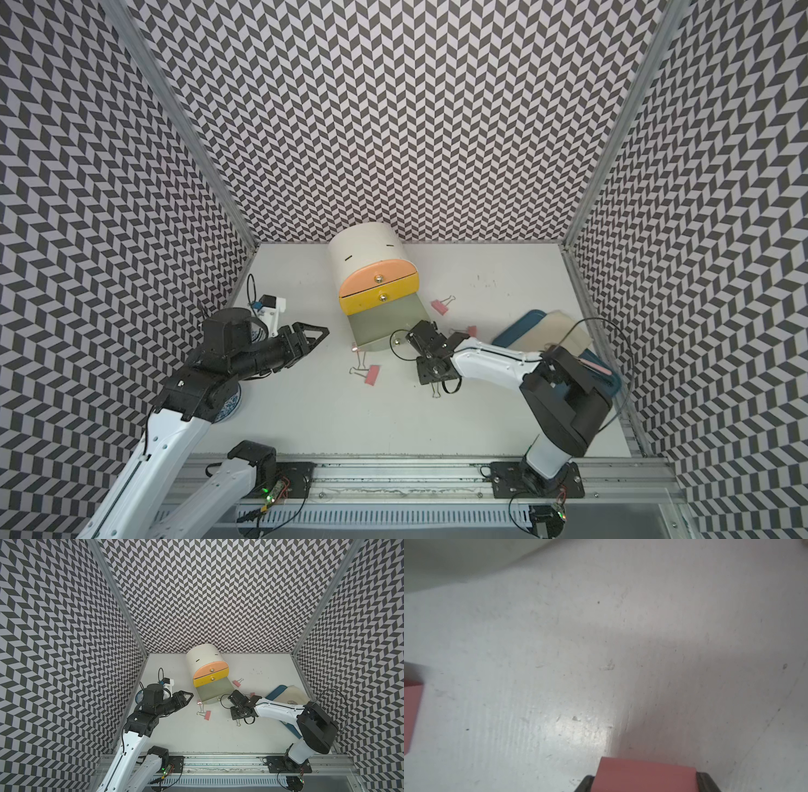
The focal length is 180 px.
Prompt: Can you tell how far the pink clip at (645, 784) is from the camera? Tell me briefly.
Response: Somewhere near 7.7cm.

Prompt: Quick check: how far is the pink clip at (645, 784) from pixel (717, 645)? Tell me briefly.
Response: Roughly 7.5cm in a straight line.

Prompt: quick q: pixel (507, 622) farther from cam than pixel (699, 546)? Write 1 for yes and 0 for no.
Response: 1

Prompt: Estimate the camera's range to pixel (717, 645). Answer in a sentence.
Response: The depth is 9.2cm.

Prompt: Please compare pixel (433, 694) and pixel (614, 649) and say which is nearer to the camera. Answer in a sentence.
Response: Pixel (614, 649) is closest.

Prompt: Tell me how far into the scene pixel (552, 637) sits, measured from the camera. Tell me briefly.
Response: 10.9cm, roughly.

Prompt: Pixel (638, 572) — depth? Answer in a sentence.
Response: I'd say 9.6cm.

